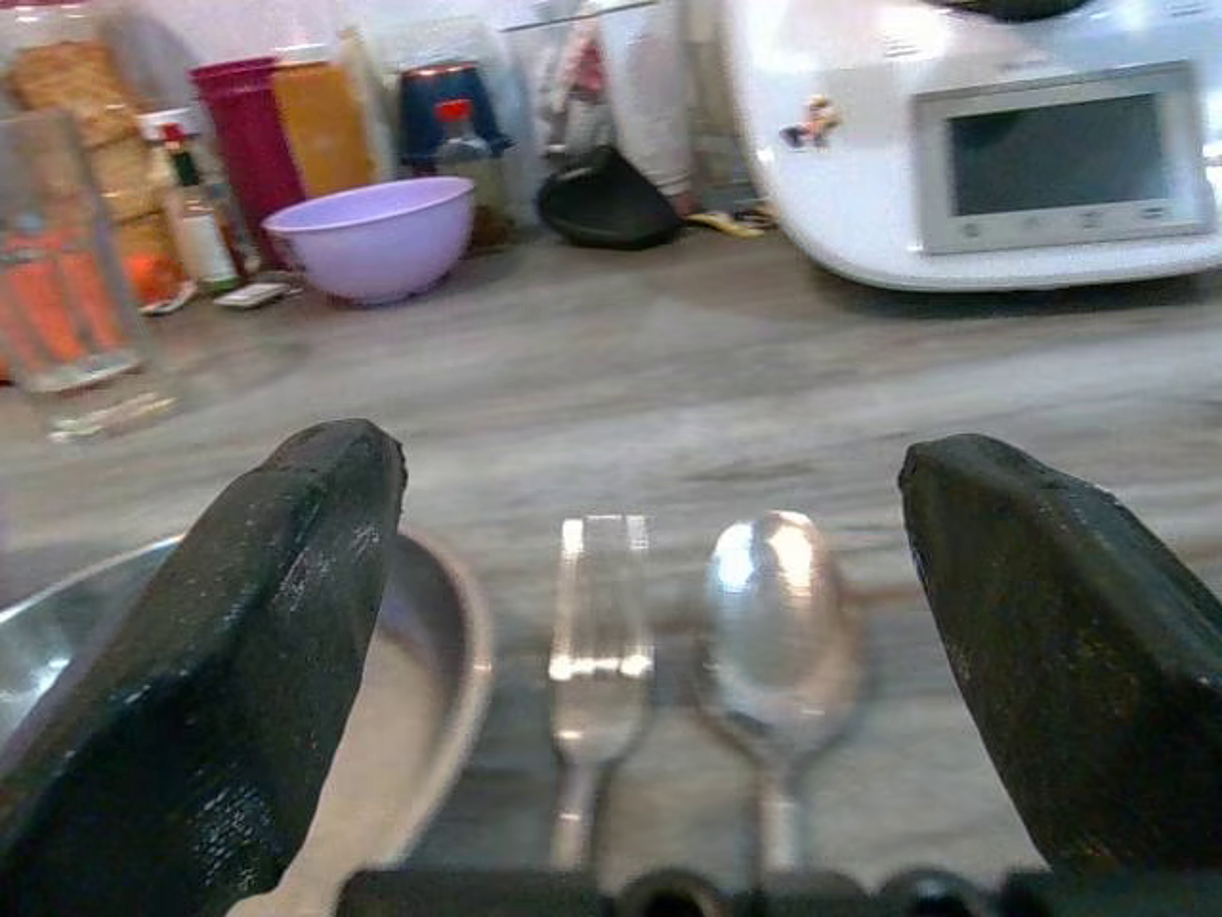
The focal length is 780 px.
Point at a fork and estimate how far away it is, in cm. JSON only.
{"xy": [600, 667], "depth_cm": 20.1}
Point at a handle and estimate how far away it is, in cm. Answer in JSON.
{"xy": [579, 784], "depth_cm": 17.3}
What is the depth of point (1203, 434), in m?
0.258
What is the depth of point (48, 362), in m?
0.384
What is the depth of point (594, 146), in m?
0.597
